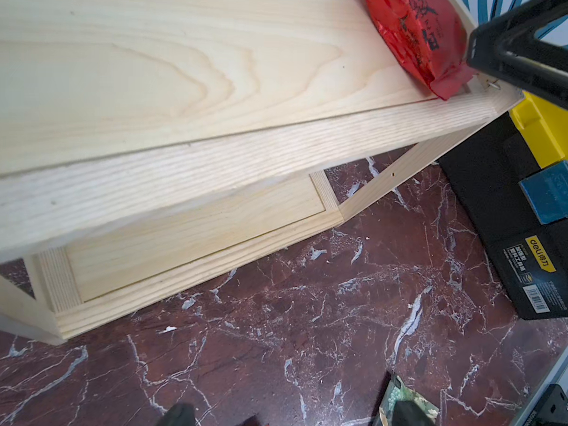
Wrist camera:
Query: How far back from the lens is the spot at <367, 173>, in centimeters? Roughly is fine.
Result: 47 centimeters.
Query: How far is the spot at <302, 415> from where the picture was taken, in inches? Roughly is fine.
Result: 12 inches.
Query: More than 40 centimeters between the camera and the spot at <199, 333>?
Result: No.
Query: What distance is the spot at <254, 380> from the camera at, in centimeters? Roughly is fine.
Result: 30 centimeters.
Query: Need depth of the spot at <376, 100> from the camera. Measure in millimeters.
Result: 176 millimeters.
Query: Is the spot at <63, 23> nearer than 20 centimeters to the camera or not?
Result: Yes.
